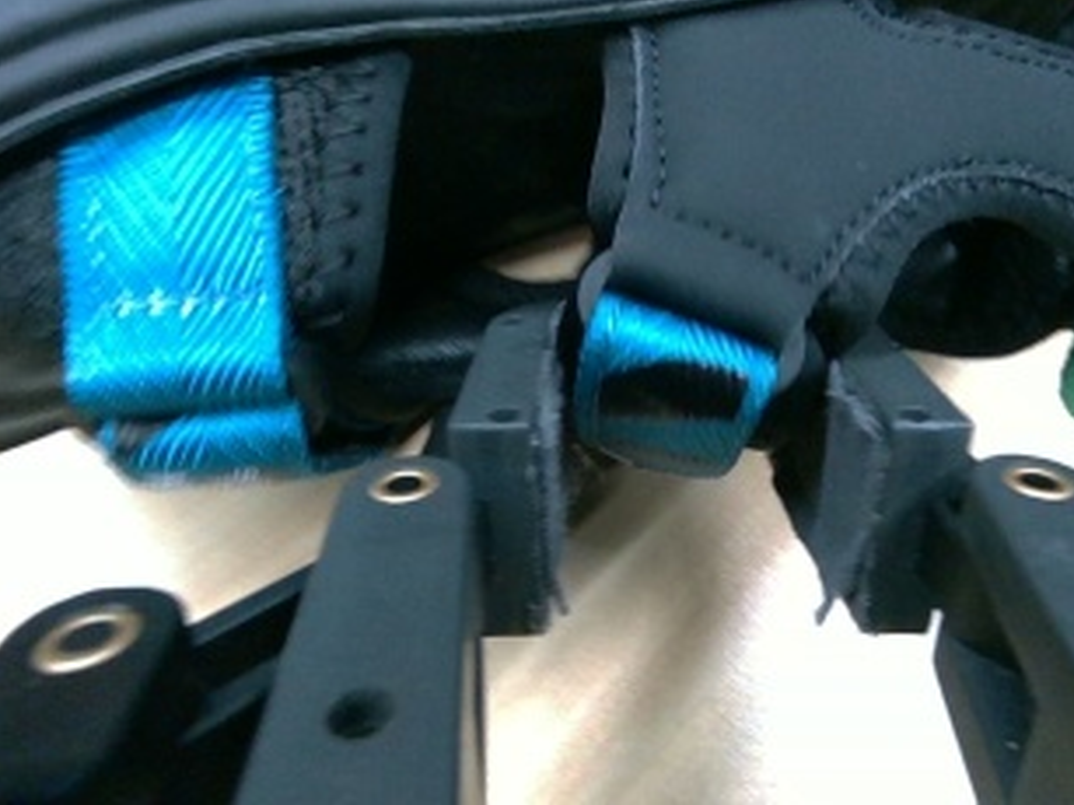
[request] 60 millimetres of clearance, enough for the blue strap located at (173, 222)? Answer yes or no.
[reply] Yes
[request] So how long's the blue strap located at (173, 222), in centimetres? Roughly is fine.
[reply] 5 centimetres
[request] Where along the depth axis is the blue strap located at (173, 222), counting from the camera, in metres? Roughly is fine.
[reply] 0.09 metres
